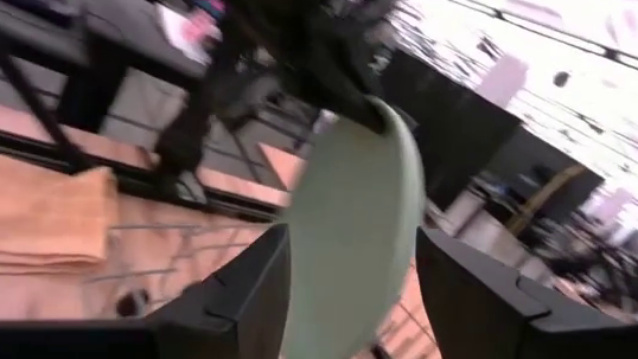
The surface at x=240, y=198 has a depth from the camera of 90.3 centimeters.
Depth comparison of the surface at x=36, y=165 and the surface at x=289, y=122: the farther is the surface at x=289, y=122.
Looking through the camera, the surface at x=141, y=174 is about 74.3 centimeters away.
